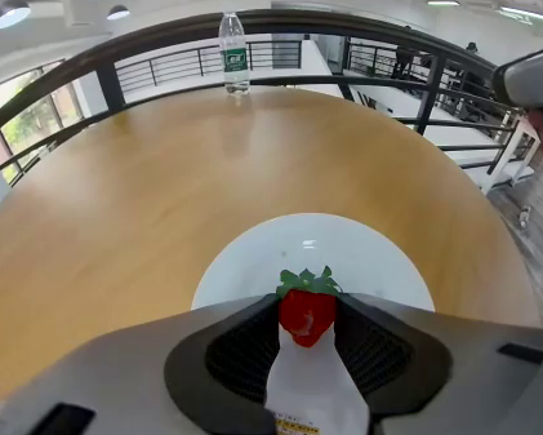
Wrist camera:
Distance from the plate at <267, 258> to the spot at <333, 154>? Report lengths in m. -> 0.169
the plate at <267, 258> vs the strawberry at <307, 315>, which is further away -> plate
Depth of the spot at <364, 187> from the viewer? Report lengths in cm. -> 18.9
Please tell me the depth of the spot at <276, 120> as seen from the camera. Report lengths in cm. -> 32.0
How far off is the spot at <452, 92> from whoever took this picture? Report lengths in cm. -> 60.8
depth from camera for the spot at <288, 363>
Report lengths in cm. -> 9.6
